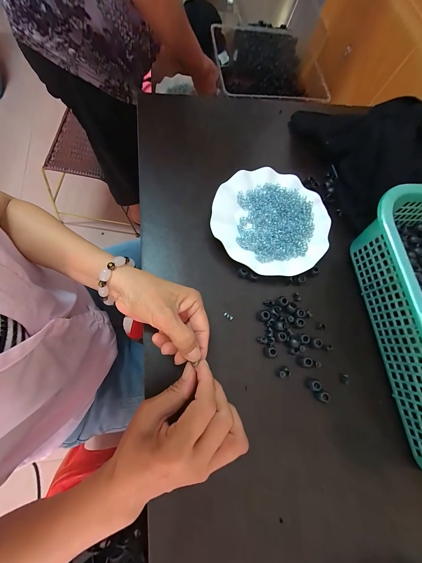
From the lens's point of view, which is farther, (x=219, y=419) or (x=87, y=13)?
(x=87, y=13)

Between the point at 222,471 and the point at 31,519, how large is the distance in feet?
0.803

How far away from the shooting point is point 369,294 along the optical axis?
335 mm

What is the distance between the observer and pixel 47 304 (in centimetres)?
26.7

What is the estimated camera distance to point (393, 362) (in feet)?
1.007

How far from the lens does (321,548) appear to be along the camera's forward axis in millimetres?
289

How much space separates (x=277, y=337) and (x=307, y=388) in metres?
0.079

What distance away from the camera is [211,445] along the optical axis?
0.184m

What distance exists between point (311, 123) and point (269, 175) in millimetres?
193

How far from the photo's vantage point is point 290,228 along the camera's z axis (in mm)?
348

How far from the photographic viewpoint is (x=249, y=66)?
74.1 centimetres

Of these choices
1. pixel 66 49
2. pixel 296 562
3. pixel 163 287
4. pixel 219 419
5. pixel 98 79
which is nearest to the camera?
pixel 219 419

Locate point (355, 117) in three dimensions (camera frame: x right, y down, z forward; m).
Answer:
(0.244, -0.282, 0.386)

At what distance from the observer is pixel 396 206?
0.316 m

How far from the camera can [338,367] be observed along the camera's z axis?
32.6 centimetres

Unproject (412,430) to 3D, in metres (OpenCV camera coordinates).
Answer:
(0.245, 0.182, 0.289)

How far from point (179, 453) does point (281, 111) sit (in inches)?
22.73

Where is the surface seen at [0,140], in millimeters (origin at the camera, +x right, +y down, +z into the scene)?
(-1296, -866, 1243)

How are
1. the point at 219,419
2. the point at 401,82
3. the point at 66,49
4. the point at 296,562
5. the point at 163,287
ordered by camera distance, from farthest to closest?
the point at 401,82
the point at 66,49
the point at 296,562
the point at 163,287
the point at 219,419

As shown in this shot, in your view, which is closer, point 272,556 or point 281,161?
point 272,556

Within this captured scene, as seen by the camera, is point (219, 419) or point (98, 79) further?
point (98, 79)

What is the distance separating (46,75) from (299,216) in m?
0.574

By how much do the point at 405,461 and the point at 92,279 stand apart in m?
0.465
